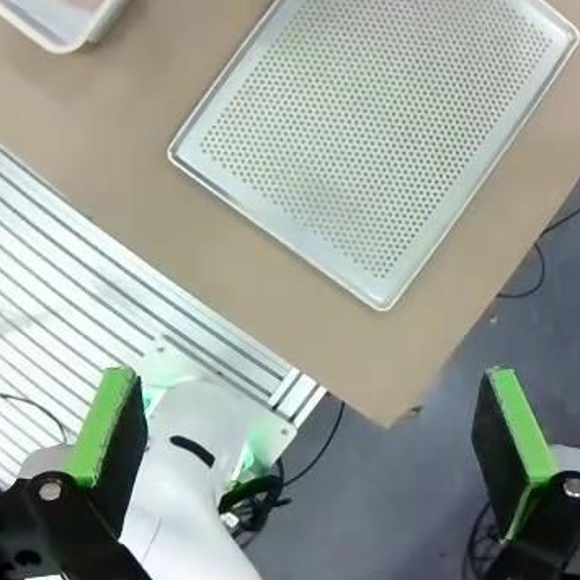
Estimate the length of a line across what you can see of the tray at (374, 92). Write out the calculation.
Real size ≈ 30.7 cm
Opposite edges: (267, 13), (487, 176)
Size in pixels = √((487 − 267)² + (176 − 13)²) = 274 px
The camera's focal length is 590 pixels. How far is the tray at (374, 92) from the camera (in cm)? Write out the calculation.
Distance = focal length × real size ÷ size in pixels = 590 × 30.7 ÷ 274 = 66.1 cm
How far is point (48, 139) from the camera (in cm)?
65.4
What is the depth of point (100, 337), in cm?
81.2
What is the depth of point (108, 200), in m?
0.66
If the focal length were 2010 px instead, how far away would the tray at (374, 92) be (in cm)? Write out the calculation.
Distance = focal length × real size ÷ size in pixels = 2010 × 30.7 ÷ 274 = 225.2 cm
